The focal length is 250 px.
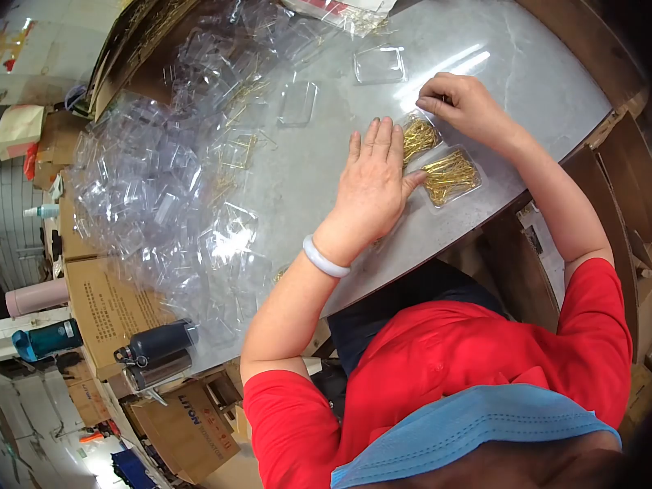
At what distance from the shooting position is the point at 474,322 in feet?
0.911

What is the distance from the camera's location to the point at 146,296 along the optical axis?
0.517 m

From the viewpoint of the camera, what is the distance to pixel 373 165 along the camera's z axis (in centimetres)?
27.7

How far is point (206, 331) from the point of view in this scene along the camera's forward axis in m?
0.504

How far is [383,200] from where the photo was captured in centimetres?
26.3

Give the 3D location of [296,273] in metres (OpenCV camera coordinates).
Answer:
(-0.032, 0.032, 0.275)

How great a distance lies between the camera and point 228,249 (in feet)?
1.493

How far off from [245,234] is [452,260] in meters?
0.834

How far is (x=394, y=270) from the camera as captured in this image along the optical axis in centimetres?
33.7

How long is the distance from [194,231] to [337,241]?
1.216 ft

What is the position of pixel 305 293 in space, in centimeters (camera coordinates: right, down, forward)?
(-2.2, 5.3, 26.7)

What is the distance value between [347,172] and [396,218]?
7.9 cm

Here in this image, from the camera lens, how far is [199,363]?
53.5cm

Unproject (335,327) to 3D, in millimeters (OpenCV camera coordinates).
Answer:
(24, 182, 533)

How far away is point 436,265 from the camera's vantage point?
1.737 ft
